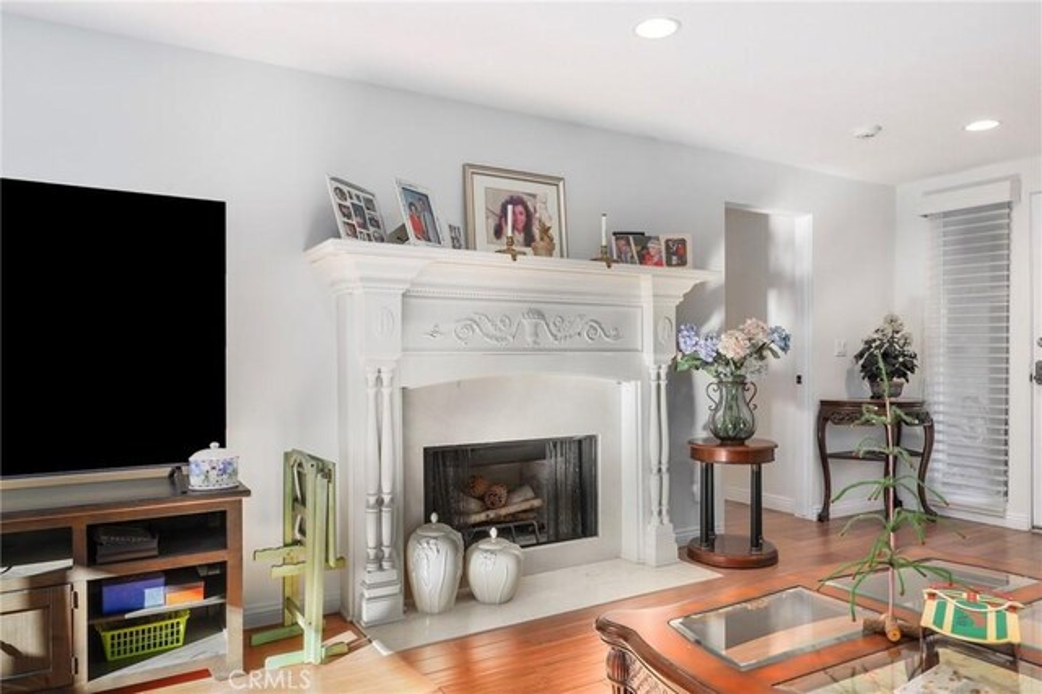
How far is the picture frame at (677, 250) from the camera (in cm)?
384.4
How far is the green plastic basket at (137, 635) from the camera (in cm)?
236.7
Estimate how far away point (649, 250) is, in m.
3.738
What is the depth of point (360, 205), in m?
2.908
